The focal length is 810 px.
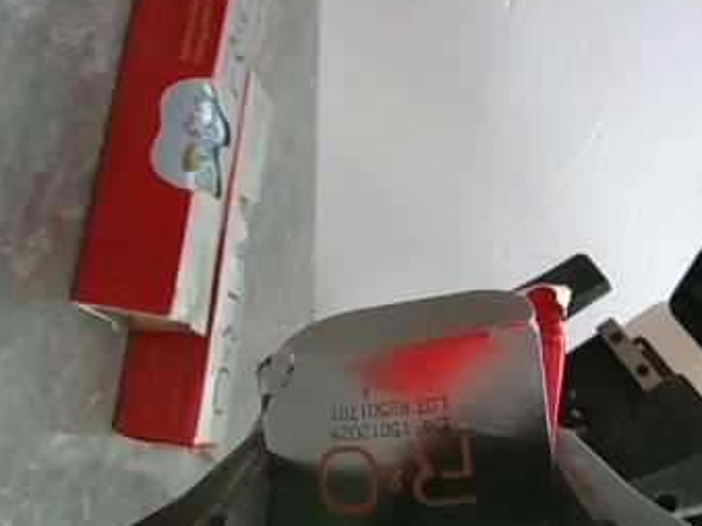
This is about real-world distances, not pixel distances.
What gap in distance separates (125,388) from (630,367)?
23.2 cm

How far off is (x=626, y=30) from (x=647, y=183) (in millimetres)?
145

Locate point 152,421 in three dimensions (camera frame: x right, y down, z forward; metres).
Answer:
(-0.092, 0.074, 0.381)

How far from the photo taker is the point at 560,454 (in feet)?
0.396

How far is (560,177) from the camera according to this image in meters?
0.786

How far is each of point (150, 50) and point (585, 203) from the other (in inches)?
21.07

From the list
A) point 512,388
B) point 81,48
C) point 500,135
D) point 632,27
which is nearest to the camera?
point 512,388

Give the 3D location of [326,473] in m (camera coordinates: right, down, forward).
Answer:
(-0.004, 0.032, 0.123)

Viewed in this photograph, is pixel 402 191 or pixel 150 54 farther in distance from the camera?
pixel 402 191

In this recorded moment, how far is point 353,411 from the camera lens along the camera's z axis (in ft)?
0.410

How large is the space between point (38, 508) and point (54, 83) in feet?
0.535

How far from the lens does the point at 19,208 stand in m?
0.296

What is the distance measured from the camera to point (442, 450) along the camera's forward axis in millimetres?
123

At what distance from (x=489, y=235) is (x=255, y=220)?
0.307m

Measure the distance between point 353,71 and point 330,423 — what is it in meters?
0.679

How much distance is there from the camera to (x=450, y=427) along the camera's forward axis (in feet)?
0.403

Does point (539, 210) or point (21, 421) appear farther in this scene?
point (539, 210)

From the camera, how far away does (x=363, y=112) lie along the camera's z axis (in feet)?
2.583

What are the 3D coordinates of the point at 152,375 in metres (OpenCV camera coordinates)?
(-0.092, 0.053, 0.385)

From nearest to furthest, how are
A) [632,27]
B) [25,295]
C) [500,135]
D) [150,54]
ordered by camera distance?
[25,295]
[150,54]
[632,27]
[500,135]

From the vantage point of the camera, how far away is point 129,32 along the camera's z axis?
36.5 centimetres

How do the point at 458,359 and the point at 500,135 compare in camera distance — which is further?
the point at 500,135

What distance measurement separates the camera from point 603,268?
815mm
